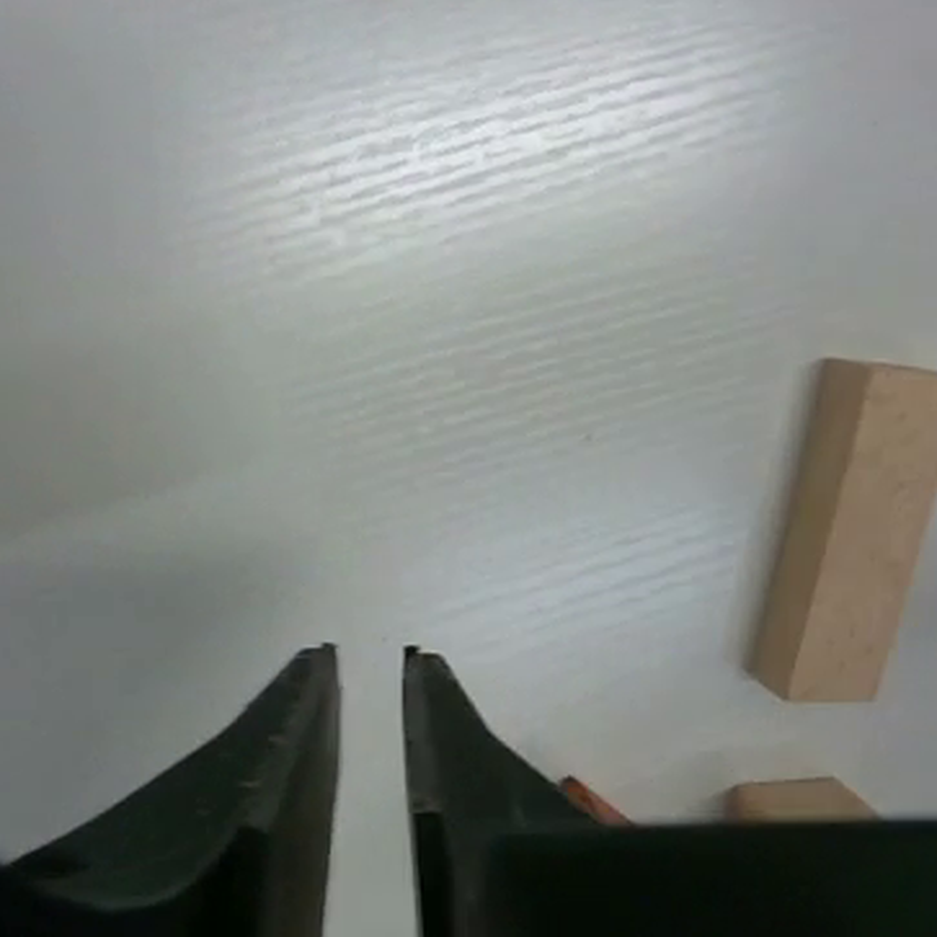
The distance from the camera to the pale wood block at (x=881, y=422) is 206 mm.
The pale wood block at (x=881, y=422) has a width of 29 mm.
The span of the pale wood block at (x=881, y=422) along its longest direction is 74 mm.
